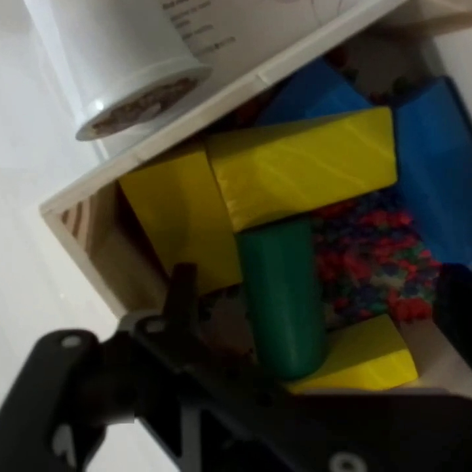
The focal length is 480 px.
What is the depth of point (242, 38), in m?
0.18
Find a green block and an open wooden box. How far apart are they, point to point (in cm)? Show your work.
Green block: at (284, 297), depth: about 17.6 cm
Open wooden box: at (84, 191), depth: about 13.4 cm
Difference across the image: about 7.0 cm
Depth difference = 17.6 - 13.4 = 4.2 cm
Distance = sqrt(difference across the image^2 + depth difference^2) = sqrt(7.0^2 + 4.2^2) = 8.2 cm
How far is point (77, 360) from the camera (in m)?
0.10
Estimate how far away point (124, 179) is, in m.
0.16
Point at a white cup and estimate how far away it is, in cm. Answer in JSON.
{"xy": [123, 65], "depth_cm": 14.0}
